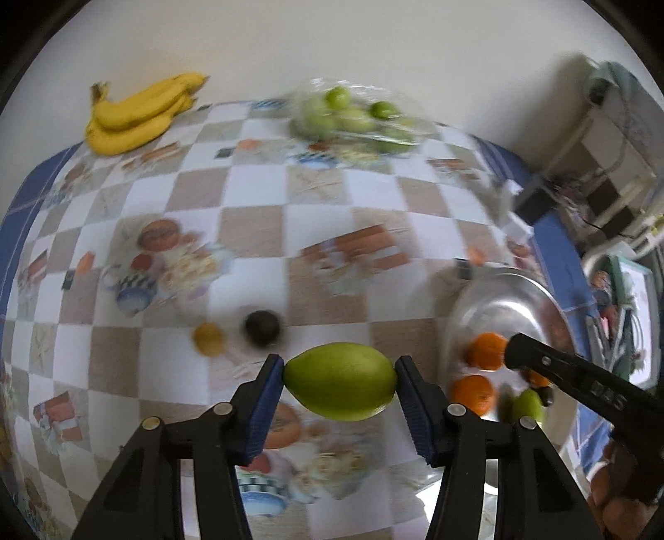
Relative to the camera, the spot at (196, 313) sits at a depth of 7 inches.
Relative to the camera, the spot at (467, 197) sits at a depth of 12 inches.
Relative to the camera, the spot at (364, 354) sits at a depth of 4 inches.
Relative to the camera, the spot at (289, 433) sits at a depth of 7 inches.
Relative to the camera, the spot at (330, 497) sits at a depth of 6 inches.
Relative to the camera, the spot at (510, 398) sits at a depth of 8 inches.
